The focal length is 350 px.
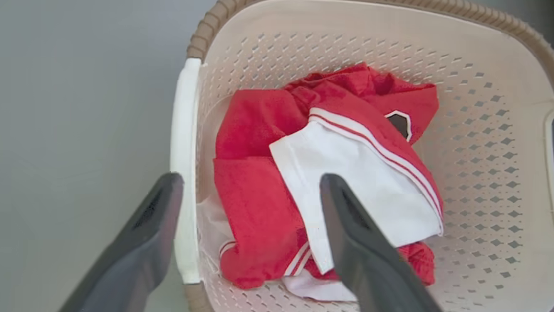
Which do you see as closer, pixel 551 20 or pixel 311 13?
pixel 311 13

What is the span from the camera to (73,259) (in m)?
0.266

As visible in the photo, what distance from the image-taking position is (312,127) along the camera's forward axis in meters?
0.235

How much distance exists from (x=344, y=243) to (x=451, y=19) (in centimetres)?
19.8

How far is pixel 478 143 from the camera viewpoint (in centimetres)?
27.2

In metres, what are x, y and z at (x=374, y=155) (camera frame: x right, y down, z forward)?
(0.065, 0.000, 0.242)

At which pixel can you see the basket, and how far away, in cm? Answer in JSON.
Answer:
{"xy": [495, 133], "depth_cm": 26.2}

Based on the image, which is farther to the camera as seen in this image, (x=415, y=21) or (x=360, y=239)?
(x=415, y=21)

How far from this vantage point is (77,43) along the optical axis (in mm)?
293

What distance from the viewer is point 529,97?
241 millimetres

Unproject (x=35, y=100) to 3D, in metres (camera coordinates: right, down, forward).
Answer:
(-0.213, -0.049, 0.285)

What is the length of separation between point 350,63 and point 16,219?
0.964ft

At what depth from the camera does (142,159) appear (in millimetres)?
287

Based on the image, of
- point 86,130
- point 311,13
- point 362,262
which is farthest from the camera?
point 86,130

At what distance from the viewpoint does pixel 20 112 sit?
28.2 centimetres

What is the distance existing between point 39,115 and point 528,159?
37.9cm

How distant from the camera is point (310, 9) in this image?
0.206 metres

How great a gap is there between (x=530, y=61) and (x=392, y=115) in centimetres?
8.8

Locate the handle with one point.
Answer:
(183, 154)
